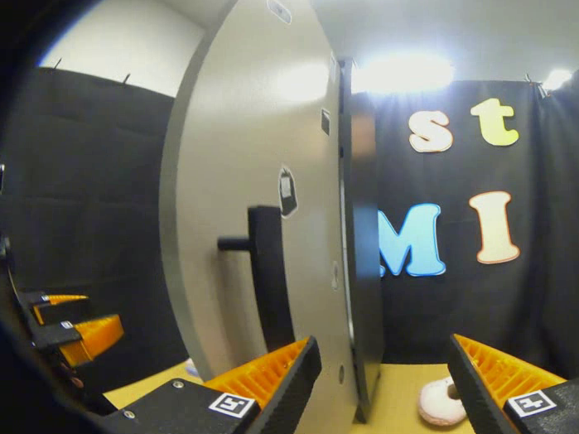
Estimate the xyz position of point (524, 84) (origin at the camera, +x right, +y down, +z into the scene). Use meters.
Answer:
(1.024, -0.767, 0.720)

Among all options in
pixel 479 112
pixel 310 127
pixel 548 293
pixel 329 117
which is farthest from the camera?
pixel 479 112

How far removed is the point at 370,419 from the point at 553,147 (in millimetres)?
1216

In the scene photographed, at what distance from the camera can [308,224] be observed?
0.985 ft

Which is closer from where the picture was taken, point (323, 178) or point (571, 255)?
point (323, 178)

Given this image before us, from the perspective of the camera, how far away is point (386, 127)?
1015mm

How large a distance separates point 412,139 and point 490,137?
0.336 m

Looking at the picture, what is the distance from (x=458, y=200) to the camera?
0.792 meters

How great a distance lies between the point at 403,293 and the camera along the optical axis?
0.789 metres

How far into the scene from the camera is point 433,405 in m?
0.352

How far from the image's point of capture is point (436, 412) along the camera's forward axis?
331 mm

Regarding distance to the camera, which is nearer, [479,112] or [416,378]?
[416,378]

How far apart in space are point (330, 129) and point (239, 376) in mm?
383

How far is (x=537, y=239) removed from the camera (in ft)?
1.986

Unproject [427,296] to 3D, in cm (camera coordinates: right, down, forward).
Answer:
(44.2, 31.0, 74.9)

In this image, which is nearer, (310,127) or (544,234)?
(310,127)

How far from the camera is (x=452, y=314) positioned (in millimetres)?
699

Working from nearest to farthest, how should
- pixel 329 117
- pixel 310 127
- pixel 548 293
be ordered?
pixel 310 127, pixel 329 117, pixel 548 293

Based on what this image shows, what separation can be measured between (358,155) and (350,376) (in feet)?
1.529

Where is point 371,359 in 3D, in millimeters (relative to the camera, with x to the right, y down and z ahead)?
(147, 345, 467)

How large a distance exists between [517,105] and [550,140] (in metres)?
0.265

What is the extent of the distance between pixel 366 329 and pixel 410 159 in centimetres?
75.9

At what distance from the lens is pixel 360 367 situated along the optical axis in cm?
40.1
